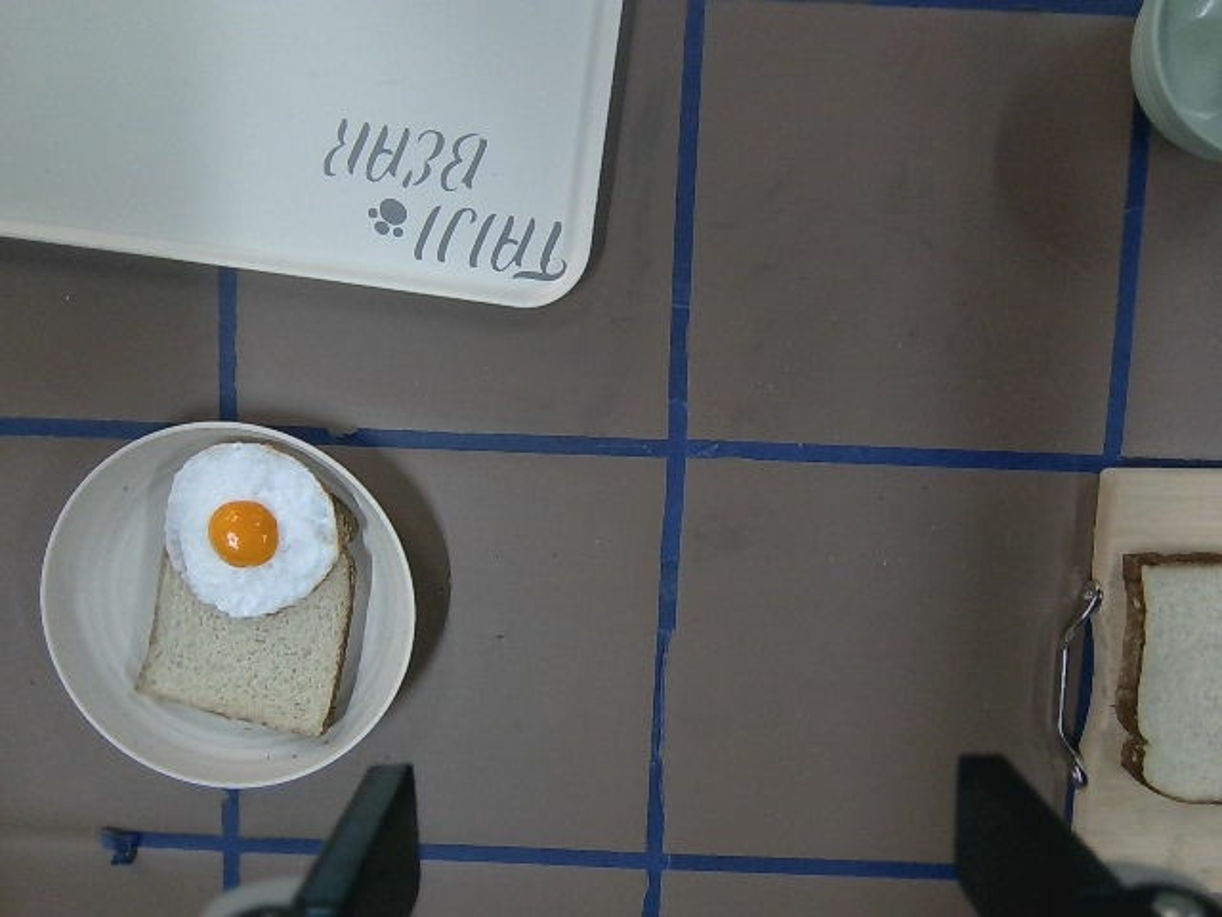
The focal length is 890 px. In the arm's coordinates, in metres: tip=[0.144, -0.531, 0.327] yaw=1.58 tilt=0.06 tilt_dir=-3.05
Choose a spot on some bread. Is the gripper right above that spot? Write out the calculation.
Bread: at (1169, 688)
Going straight down, the gripper lands at: (642, 534)
Error right in the picture: about 0.275 m
Error up in the picture: about -0.085 m
Picture right, in the arm's axes = (cos(yaw), sin(yaw)) = (cos(1.58), sin(1.58)) = (-0.009, 1.000)
Picture up, in the arm's axes = (-sin(yaw), cos(yaw)) = (-1.000, -0.009)
Move = error right * picture right + error up * picture up = 0.275 * (-0.009, 1.000) + (-0.085) * (-1.000, -0.009) = (0.083, 0.276) m
Target = tip + move = (0.144, -0.531) + (0.083, 0.276) = (0.227, -0.255) m
Length of the move = sqrt(0.083^2 + 0.276^2) = 0.288 m
Lined up (within 0.02 m)? 0.288 >= 0.02, so no
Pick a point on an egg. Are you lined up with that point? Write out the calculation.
Egg: at (252, 539)
Going straight down, the gripper lands at: (642, 534)
Error right in the picture: about -0.203 m
Error up in the picture: about 0.006 m
Picture right, in the arm's axes = (cos(yaw), sin(yaw)) = (cos(1.58), sin(1.58)) = (-0.009, 1.000)
Picture up, in the arm's axes = (-sin(yaw), cos(yaw)) = (-1.000, -0.009)
Move = error right * picture right + error up * picture up = -0.203 * (-0.009, 1.000) + 0.006 * (-1.000, -0.009) = (-0.004, -0.203) m
Target = tip + move = (0.144, -0.531) + (-0.004, -0.203) = (0.140, -0.734) m
Length of the move = sqrt((-0.004)^2 + (-0.203)^2) = 0.203 m
Lined up (within 0.02 m)? 0.203 >= 0.02, so no
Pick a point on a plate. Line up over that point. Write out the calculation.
Plate: at (104, 549)
Going straight down, the gripper lands at: (642, 534)
Error right in the picture: about -0.294 m
Error up in the picture: about 0.000 m
Picture right, in the arm's axes = (cos(yaw), sin(yaw)) = (cos(1.58), sin(1.58)) = (-0.009, 1.000)
Picture up, in the arm's axes = (-sin(yaw), cos(yaw)) = (-1.000, -0.009)
Move = error right * picture right + error up * picture up = -0.294 * (-0.009, 1.000) + 0.000 * (-1.000, -0.009) = (0.003, -0.294) m
Target = tip + move = (0.144, -0.531) + (0.003, -0.294) = (0.147, -0.825) m
Length of the move = sqrt(0.003^2 + (-0.294)^2) = 0.294 m
Lined up to begin with (within 0.02 m)? 0.294 >= 0.02, so no
